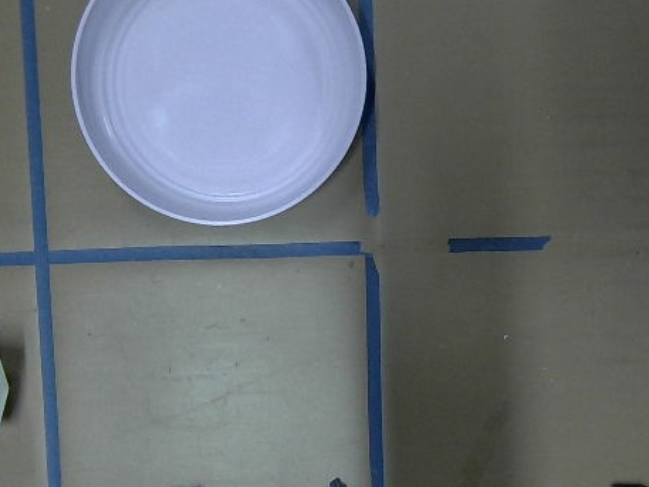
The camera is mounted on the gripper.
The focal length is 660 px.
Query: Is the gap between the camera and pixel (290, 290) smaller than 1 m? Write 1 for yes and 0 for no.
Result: 1
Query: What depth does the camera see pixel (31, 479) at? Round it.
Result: around 0.50 m
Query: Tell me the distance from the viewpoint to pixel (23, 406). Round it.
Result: around 0.50 m
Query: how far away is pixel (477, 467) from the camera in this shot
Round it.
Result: around 0.48 m
